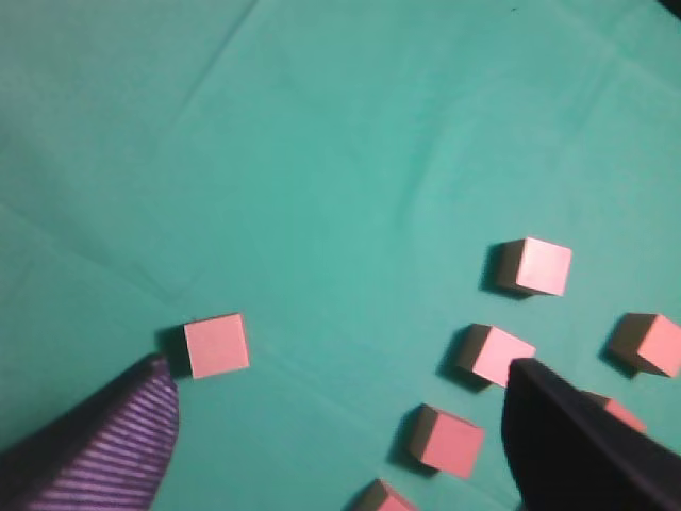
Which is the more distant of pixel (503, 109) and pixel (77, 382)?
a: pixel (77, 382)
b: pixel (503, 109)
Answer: b
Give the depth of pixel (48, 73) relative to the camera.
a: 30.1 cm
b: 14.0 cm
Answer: a
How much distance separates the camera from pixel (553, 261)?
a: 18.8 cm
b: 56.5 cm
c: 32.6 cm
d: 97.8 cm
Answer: c
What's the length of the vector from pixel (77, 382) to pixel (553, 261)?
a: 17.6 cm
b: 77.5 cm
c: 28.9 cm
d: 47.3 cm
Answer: c
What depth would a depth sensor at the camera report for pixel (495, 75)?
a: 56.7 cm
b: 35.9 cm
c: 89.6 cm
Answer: b
